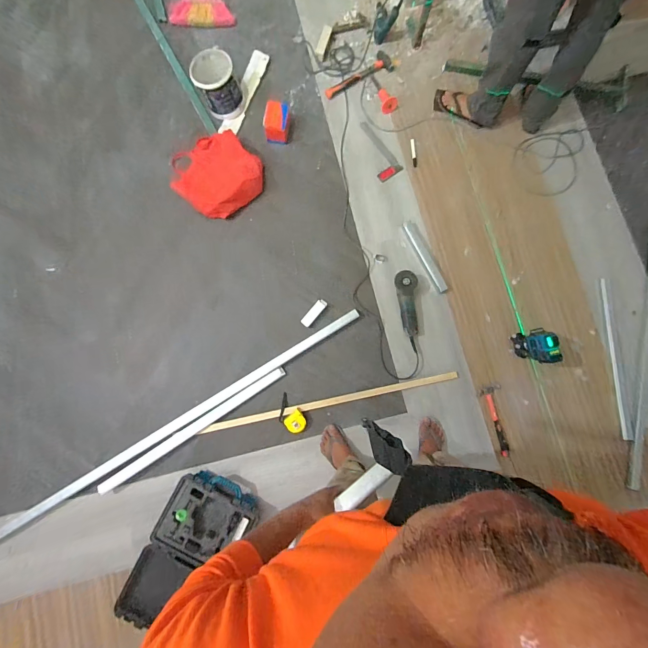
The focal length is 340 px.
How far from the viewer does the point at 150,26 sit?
1.57m

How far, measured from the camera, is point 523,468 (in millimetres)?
1322

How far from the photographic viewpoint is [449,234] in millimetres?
1469

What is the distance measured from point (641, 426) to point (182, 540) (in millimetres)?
1848

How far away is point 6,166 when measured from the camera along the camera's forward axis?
4.835ft

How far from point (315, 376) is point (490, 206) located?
1098 millimetres

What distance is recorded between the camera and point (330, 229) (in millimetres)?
1494

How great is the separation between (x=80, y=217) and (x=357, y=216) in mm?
1220

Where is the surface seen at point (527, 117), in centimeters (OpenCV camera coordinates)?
(89.3, -90.9, 148.1)

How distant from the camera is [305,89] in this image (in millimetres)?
1561

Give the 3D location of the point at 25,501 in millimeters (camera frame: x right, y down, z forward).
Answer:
(-1171, 695, 1321)

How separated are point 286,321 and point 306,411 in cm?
38.0

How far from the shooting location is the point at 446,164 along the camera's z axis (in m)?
1.54

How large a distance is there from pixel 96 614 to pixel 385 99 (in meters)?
2.44

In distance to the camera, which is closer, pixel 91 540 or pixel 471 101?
pixel 91 540

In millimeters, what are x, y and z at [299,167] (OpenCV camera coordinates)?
(-112, -711, 1534)

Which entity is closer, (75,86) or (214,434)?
(214,434)

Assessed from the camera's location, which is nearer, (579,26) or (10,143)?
(579,26)

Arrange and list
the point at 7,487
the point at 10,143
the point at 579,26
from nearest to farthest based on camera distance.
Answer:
the point at 579,26 < the point at 7,487 < the point at 10,143

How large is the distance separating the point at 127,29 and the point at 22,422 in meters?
1.80

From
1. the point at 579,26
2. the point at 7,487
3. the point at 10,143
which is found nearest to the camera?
the point at 579,26

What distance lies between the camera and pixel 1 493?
1324mm

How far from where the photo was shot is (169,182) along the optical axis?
1.45 metres
